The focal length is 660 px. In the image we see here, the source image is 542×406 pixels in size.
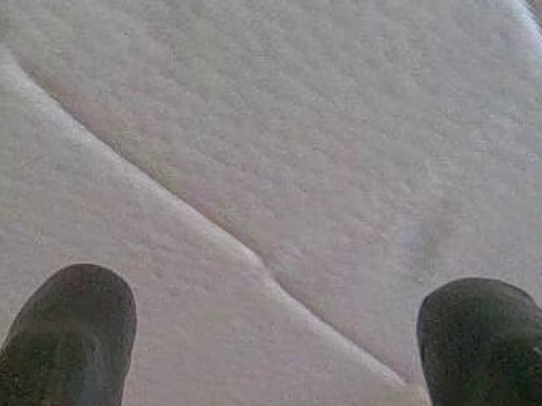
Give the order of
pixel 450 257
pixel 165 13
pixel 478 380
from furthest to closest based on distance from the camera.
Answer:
pixel 450 257 > pixel 165 13 > pixel 478 380

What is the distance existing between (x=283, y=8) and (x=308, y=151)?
38mm

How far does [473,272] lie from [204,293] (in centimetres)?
8.4

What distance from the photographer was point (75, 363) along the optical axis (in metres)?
0.07

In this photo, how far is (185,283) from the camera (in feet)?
0.63

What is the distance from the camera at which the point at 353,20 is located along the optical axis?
5.81 inches

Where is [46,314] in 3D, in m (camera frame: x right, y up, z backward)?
(-0.028, -0.014, -0.080)

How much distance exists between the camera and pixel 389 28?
15.0 centimetres

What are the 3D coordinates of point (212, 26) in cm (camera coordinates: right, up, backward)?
(-1.3, 3.7, -14.4)

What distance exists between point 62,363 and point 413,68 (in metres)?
0.12

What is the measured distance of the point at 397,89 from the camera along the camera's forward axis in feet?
0.53

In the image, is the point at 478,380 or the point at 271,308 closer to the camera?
the point at 478,380

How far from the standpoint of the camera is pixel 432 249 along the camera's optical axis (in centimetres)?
19.8

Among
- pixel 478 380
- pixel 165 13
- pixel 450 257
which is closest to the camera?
pixel 478 380

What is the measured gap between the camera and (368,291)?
20.6cm

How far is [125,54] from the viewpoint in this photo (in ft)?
0.47

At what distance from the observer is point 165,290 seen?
192 mm

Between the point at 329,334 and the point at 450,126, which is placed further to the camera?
the point at 329,334

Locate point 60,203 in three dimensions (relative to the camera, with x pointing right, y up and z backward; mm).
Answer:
(-54, 0, -166)

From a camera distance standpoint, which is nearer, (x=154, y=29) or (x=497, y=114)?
(x=154, y=29)

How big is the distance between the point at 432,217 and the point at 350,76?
2.13 inches

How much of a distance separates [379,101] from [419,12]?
0.073 feet

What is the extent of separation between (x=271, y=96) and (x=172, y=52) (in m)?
0.03
